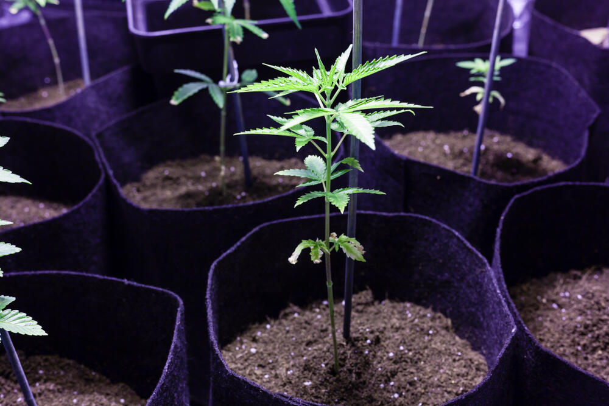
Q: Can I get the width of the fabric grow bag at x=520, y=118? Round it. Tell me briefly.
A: Measured across, the fabric grow bag at x=520, y=118 comes to 13 inches.
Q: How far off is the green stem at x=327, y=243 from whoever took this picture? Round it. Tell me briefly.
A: In this image, the depth of the green stem at x=327, y=243 is roughly 30 inches.
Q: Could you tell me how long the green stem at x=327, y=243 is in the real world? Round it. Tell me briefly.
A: The actual length of the green stem at x=327, y=243 is close to 9 inches.
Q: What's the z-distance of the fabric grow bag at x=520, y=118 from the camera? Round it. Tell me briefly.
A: The fabric grow bag at x=520, y=118 sits 46 inches from the camera.
